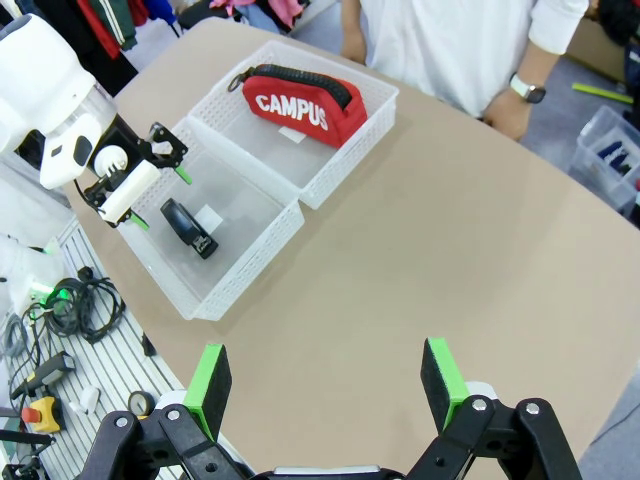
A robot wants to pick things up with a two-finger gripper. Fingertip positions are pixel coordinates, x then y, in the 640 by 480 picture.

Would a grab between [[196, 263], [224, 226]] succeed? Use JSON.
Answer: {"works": false, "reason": "off_balance"}

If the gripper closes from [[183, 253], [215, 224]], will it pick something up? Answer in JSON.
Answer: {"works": true}

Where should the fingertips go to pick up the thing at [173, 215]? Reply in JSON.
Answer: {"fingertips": [[179, 242], [202, 217]]}

